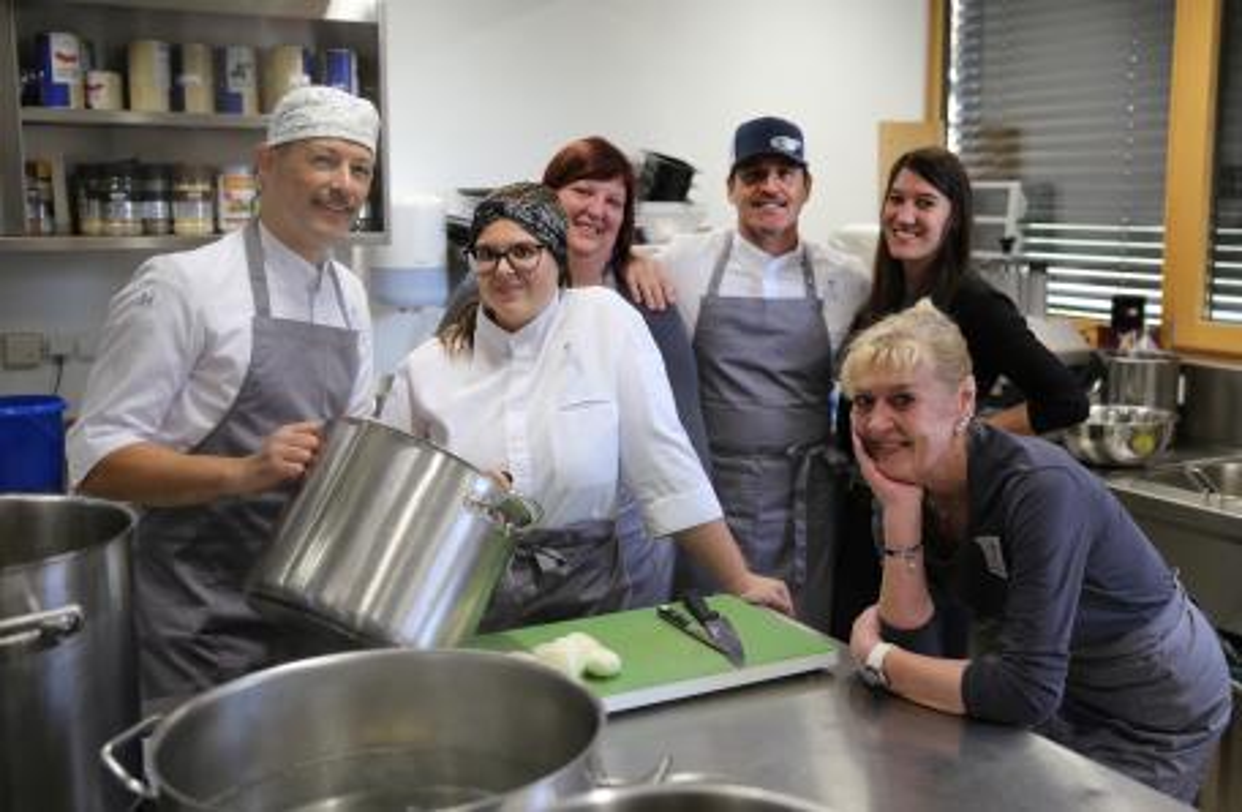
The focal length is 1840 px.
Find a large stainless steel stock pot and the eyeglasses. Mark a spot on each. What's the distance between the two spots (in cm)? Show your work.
Large stainless steel stock pot: at (390, 540), depth ≈ 260.9 cm
Eyeglasses: at (516, 257), depth ≈ 328.0 cm
Gap in the image plane ≈ 47.6 cm
Depth gap = 328.0 − 260.9 = 67.1 cm
Straight-line distance = √(gap in the image plane² + depth gap²) = √(47.6² + 67.1²) = 82.3 cm
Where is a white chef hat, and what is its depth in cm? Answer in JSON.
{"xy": [322, 118], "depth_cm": 316.8}
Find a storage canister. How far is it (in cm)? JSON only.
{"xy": [58, 69], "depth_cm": 460.0}
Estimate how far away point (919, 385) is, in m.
3.041
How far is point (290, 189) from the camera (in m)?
3.210
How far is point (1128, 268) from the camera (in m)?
5.484
